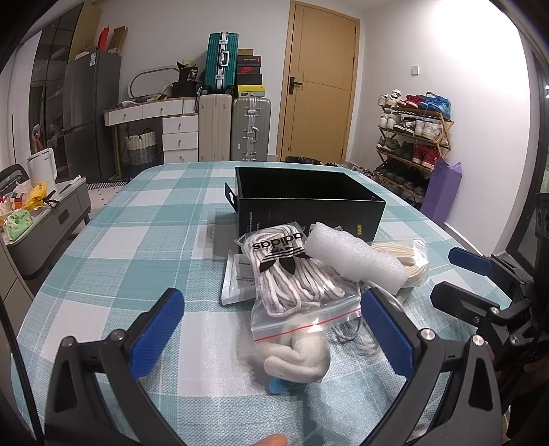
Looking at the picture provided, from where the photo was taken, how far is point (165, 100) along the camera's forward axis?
143.3 cm

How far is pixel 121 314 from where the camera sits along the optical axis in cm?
14.2

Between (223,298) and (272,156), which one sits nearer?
(223,298)

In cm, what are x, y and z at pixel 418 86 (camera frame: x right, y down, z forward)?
(127.7, -124.7, 120.4)

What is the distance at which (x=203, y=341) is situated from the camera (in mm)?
140

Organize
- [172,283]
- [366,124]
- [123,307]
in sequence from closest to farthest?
[123,307] < [172,283] < [366,124]

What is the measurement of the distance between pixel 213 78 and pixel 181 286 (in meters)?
1.925

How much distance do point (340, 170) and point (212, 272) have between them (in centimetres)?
57.8

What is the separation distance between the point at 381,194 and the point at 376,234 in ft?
0.792

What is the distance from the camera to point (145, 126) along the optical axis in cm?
178.2

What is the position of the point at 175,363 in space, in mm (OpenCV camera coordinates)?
(-71, 98, 118)

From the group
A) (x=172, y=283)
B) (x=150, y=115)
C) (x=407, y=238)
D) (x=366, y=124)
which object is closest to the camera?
(x=172, y=283)

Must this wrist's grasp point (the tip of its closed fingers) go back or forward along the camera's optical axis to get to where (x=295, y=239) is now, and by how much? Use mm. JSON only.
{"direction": "forward", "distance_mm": 54}

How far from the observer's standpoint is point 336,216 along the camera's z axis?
22.6 centimetres

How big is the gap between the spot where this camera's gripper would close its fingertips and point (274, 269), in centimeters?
3.0

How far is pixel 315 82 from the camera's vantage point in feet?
6.549

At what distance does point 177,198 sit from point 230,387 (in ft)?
1.076

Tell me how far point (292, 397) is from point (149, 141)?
213.2cm

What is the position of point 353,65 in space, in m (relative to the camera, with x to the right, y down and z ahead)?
(0.990, -2.024, 1.893)

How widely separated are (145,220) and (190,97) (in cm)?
176.3

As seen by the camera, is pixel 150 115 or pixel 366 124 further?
pixel 366 124

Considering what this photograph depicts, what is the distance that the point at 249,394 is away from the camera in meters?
0.108

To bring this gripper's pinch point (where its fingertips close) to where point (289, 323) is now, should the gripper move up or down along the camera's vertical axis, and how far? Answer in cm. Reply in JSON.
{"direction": "down", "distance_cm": 2.8}

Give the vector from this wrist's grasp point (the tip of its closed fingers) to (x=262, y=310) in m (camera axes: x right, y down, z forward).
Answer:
(-0.007, 0.023, 0.009)

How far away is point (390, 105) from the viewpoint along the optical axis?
1.351 metres

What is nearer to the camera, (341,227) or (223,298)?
(223,298)

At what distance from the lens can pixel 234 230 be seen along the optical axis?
0.928 ft
